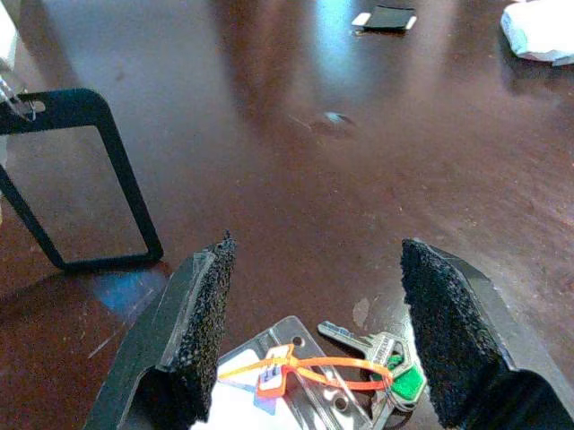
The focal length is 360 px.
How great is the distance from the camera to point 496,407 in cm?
6.9

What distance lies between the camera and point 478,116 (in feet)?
1.047

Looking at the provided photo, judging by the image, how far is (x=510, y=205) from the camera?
0.243m

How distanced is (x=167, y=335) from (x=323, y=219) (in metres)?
0.182

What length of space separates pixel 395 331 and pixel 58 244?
18.6 cm

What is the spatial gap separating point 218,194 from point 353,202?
0.318 feet

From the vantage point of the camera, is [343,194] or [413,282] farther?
[343,194]

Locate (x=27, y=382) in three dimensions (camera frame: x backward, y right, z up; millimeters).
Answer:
(-176, -126, -85)

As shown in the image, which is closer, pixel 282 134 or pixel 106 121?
pixel 106 121

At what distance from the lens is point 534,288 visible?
0.198m

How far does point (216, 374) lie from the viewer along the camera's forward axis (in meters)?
0.084

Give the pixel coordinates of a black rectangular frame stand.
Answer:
(76, 179)

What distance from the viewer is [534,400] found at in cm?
6.3

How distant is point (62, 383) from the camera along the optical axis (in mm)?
174

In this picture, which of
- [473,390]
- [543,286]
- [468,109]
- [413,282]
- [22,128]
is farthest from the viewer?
[468,109]

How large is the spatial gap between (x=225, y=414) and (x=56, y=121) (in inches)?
5.72

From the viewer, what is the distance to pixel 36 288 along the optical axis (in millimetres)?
210

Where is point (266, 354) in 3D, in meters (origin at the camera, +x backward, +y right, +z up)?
(-0.177, -0.010, -0.072)
